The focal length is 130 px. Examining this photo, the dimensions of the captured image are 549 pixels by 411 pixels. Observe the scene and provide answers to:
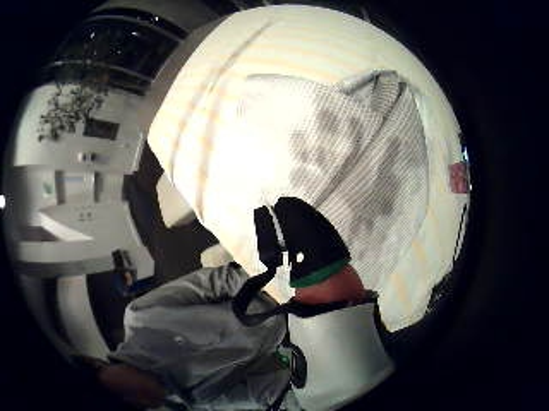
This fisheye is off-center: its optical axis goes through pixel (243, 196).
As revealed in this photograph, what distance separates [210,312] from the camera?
294 mm

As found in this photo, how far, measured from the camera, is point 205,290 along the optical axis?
37.8cm

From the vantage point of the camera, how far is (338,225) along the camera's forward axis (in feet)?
0.484

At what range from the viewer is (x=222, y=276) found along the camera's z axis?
424 mm
